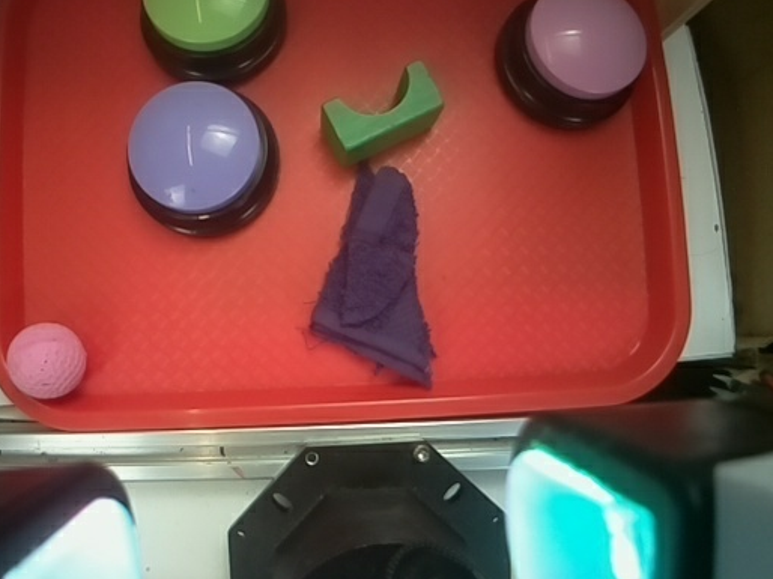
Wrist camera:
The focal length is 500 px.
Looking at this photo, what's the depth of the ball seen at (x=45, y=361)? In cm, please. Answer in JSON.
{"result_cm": 25.4}

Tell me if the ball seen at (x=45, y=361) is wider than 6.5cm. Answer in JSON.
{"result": false}

